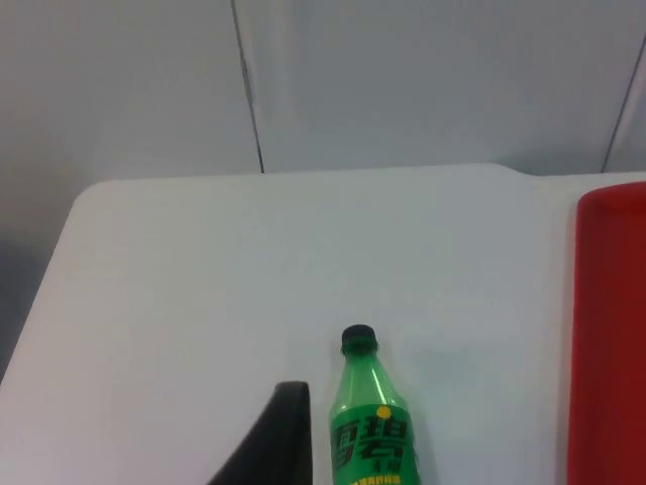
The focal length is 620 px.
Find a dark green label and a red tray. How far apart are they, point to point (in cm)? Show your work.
Dark green label: pixel (370, 437), depth ≈ 42.7 cm
Red tray: pixel (607, 450), depth ≈ 47.1 cm
Gap in the image plane ≈ 18.2 cm
Depth gap = 47.1 − 42.7 = 4.4 cm
Total distance = √(gap in the image plane² + depth gap²) = √(18.2² + 4.4²) = 18.7 cm
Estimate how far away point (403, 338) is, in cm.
54.9
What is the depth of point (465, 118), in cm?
66.6
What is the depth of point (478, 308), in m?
0.569
